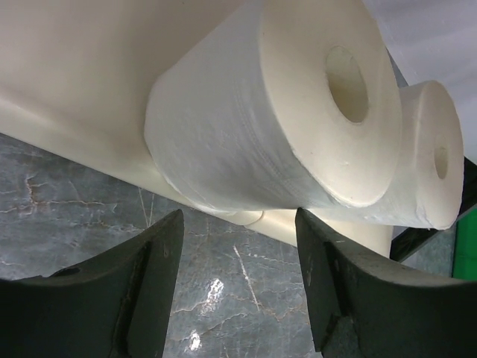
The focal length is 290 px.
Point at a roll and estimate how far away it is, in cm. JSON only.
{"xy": [277, 115], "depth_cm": 10.1}
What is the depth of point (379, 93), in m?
0.152
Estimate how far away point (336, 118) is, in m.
0.124
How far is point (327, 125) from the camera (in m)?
0.119
